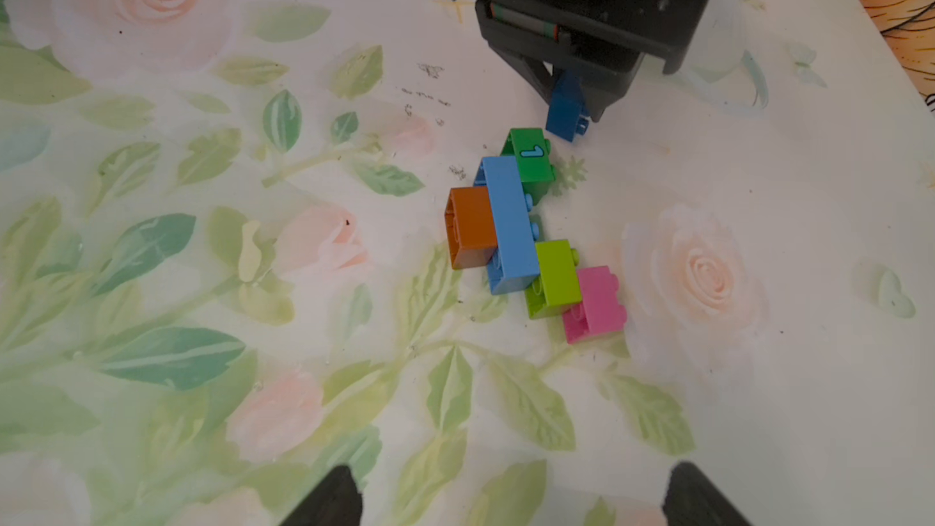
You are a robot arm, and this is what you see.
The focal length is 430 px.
| TCP lateral offset to the green brick at <551, 295> | right by 18 mm |
| the green brick at <551, 295> ahead of fingertips along the approach axis | 115 mm |
